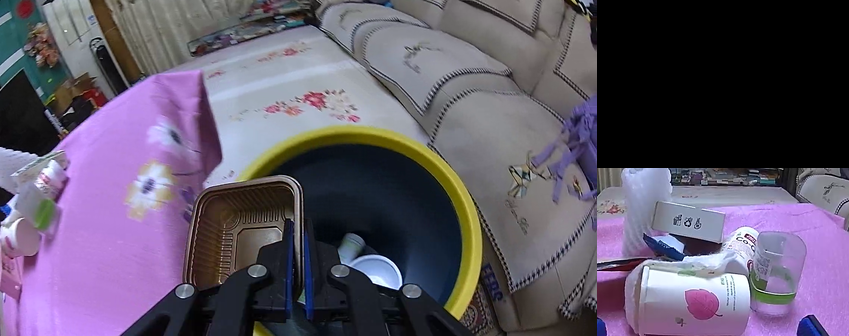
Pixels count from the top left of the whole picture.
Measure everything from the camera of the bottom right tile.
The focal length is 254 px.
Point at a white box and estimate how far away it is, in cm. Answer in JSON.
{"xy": [689, 222], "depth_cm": 24.9}
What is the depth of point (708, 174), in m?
2.406
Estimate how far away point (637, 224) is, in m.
0.245
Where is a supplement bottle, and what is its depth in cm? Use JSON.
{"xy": [742, 245], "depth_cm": 26.8}
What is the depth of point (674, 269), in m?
0.194
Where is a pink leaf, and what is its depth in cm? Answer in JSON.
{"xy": [693, 303], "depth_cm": 18.1}
